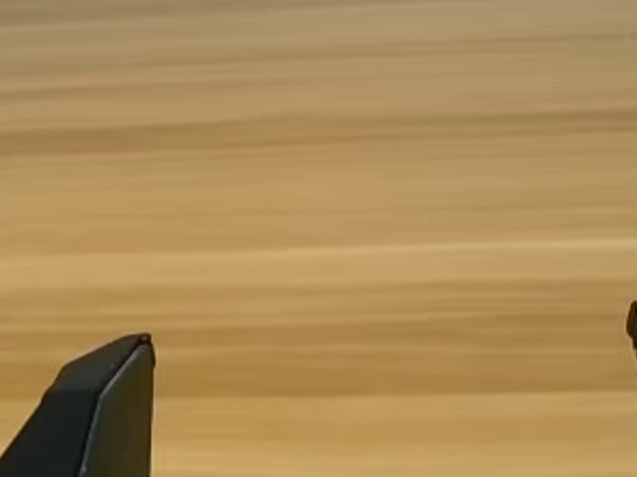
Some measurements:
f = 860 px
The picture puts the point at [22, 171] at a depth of 38.6 cm.
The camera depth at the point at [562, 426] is 22.5 cm.
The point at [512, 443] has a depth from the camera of 22.0 cm.
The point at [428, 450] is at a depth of 21.9 cm.
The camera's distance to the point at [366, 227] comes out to 32.3 cm.
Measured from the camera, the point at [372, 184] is 35.3 cm away.
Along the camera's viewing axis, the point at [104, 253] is 31.7 cm out.
